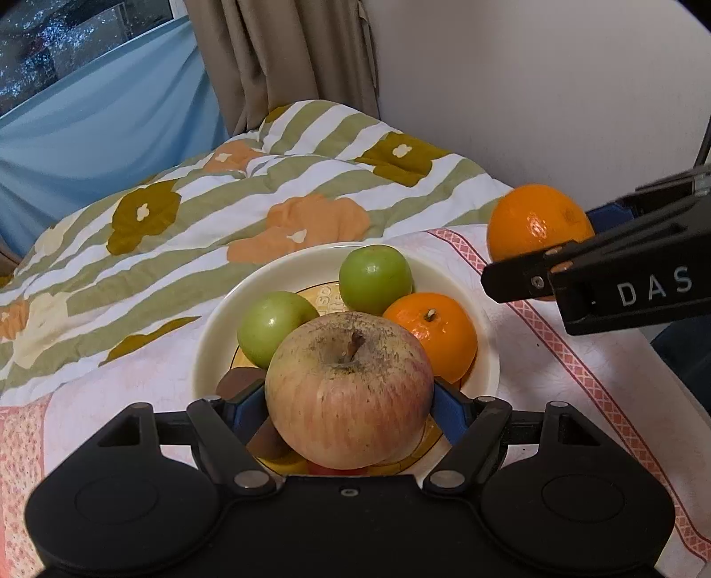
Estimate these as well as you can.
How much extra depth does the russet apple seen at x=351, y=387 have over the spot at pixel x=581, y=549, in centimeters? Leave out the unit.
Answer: 7.7
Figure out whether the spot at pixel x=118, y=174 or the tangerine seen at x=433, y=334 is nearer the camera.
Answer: tangerine seen at x=433, y=334
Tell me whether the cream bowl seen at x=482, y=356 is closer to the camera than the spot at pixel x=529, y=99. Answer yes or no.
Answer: Yes.
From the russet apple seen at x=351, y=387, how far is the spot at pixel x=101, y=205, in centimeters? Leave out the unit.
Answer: 105.5
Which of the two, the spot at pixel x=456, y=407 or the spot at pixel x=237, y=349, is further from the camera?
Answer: spot at pixel x=237, y=349
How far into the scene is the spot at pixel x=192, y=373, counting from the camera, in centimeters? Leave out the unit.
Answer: 19.8
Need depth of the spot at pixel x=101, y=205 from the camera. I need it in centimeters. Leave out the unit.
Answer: 76.3
